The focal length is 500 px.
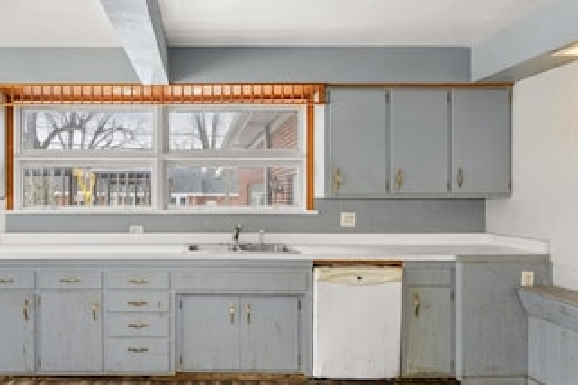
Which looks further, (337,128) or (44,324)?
(337,128)

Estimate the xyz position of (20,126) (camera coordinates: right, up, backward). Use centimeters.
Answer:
(-219, 54, -380)

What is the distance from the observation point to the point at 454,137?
163 inches

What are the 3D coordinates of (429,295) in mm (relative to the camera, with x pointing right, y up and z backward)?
(939, -725, -3756)

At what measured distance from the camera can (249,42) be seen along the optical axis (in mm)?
3709

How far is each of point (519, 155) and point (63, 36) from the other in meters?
3.46

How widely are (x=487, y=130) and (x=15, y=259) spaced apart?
3.62m

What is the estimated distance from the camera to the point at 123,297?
3.38 m

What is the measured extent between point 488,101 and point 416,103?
1.77 ft

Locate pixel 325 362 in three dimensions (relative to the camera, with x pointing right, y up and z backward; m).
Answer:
(0.22, -1.17, -3.56)

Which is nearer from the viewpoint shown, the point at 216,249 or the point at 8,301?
the point at 8,301

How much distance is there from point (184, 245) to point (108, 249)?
588mm

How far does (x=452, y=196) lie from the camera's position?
4.19 meters

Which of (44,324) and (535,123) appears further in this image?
(535,123)

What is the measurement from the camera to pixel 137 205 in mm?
3998

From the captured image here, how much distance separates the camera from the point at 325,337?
140 inches

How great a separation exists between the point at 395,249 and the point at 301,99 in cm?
134

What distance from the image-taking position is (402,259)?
3.70 meters

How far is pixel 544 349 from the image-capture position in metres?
3.56

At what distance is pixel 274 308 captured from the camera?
3.55m

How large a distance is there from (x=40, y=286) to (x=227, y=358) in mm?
1405
